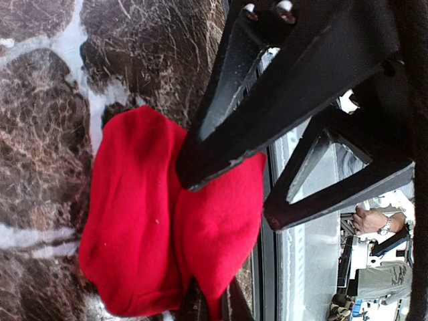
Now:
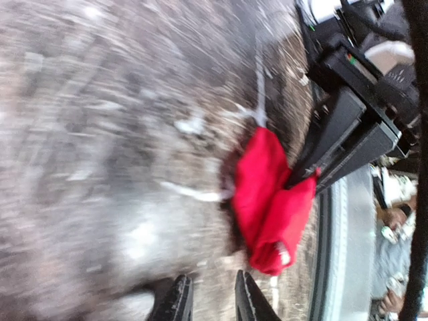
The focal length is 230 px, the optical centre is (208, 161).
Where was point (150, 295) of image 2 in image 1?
out of view
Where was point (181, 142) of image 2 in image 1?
out of view
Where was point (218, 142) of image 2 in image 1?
out of view
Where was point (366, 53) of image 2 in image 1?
out of view
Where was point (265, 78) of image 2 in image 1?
out of view
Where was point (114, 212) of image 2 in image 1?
out of view
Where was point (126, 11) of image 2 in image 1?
out of view
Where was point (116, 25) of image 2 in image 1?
out of view
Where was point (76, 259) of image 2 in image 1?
out of view
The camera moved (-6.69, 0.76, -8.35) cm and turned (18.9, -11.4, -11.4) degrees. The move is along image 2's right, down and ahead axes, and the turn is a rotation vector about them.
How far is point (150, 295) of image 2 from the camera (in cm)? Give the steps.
Same point in image 1: out of view, so can't triangulate
Estimated depth ~ 8.4 cm
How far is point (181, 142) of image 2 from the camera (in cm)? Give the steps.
Same point in image 1: out of view, so can't triangulate
Estimated depth ~ 11.2 cm
